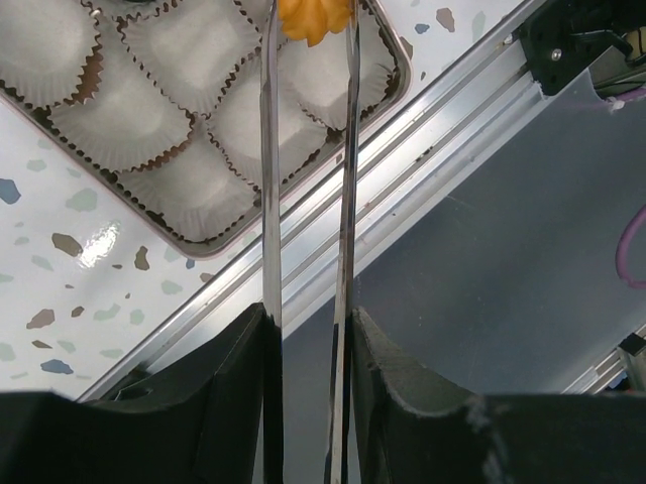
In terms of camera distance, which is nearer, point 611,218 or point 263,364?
point 263,364

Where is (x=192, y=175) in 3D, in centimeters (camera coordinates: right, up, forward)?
(-8.6, 4.4, 24.7)

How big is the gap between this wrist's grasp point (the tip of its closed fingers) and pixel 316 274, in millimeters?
193

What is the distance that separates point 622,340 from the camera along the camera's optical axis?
0.572 m

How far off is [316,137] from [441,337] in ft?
0.882

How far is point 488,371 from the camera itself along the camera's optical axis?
0.482 meters

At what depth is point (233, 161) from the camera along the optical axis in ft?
0.815

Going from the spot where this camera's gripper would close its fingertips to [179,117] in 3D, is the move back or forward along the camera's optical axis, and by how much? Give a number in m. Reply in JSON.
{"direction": "forward", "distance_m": 0.078}

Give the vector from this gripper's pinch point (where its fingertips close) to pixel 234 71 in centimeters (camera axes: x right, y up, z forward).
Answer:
(-4.7, 12.5, 7.8)

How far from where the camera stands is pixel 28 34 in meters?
0.208

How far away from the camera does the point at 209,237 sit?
0.269 meters

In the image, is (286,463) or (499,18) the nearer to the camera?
(499,18)

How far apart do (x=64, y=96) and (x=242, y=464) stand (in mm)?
210

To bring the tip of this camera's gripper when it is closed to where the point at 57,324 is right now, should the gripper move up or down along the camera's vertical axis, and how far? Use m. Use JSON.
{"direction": "down", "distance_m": 0.033}

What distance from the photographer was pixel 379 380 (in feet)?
0.254

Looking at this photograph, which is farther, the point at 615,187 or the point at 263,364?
the point at 615,187

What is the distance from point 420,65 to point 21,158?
27.7cm

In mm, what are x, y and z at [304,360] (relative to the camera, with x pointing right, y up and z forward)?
(-24, -109, 373)

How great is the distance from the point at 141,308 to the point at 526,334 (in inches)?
16.92

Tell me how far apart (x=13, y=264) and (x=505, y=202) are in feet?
1.319

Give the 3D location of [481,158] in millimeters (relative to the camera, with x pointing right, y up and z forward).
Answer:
(137, 77, 351)

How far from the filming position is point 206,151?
0.795ft

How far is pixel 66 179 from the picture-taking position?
0.247 meters

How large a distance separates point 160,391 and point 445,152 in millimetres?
316

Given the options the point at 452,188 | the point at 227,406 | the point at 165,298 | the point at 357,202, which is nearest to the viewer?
the point at 227,406

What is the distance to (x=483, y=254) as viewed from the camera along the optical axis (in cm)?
39.8

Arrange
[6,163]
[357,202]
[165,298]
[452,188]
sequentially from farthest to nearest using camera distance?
1. [452,188]
2. [357,202]
3. [165,298]
4. [6,163]
